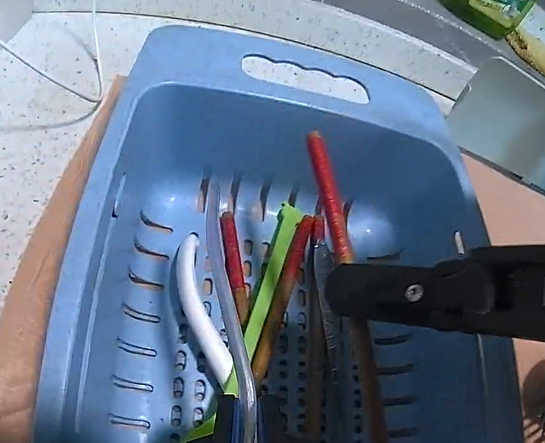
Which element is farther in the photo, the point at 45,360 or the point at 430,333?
the point at 430,333

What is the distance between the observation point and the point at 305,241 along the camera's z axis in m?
0.225

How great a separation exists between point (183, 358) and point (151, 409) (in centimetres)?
3.0

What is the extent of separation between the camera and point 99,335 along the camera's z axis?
131mm

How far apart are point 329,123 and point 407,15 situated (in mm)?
250

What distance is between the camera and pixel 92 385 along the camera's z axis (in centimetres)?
11.8

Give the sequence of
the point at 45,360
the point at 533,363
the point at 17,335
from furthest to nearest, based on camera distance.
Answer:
1. the point at 533,363
2. the point at 17,335
3. the point at 45,360

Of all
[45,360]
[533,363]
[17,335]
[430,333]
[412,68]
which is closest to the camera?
[45,360]

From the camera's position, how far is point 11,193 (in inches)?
8.19

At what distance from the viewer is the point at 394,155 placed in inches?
8.51

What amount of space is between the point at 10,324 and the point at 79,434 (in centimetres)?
9.3

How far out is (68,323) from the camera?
0.347 feet

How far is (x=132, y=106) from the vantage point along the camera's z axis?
6.41 inches

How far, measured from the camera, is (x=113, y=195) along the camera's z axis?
143 mm

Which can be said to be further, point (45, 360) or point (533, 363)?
point (533, 363)

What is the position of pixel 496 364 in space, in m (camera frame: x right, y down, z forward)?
(0.099, 0.057, 0.145)

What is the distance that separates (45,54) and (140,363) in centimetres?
28.5

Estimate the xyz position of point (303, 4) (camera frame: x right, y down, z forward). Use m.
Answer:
(0.032, -0.214, 0.347)

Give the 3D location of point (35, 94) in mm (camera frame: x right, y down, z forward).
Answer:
(-178, -108, 258)

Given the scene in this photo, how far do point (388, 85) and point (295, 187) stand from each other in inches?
3.49

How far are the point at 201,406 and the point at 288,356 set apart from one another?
51mm

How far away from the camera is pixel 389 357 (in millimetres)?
204

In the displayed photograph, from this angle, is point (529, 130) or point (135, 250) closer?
point (135, 250)
